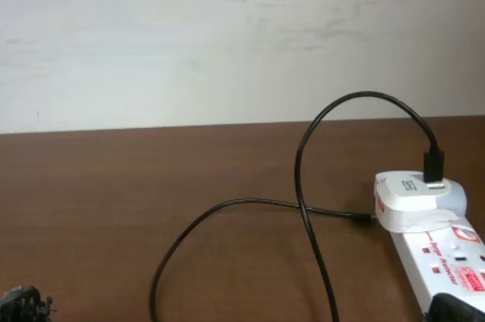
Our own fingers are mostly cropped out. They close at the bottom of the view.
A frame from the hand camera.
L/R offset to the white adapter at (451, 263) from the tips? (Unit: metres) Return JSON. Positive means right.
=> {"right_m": 0.161}
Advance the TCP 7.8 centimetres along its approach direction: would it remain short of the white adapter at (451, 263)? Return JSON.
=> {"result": true}
